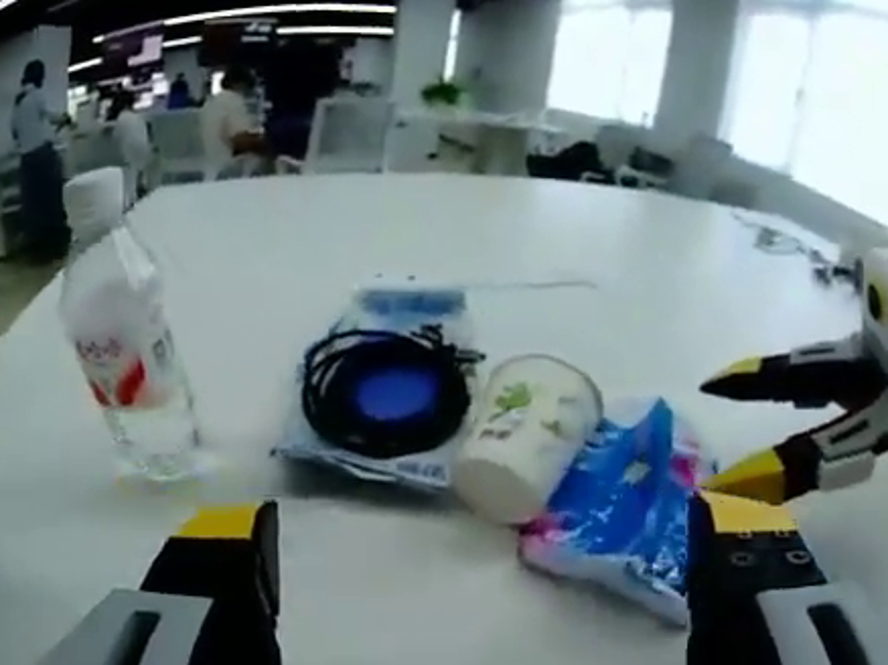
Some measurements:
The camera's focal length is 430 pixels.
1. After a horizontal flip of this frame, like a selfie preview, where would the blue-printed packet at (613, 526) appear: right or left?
Left
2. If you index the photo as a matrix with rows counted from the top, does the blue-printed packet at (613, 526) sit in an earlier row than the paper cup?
No
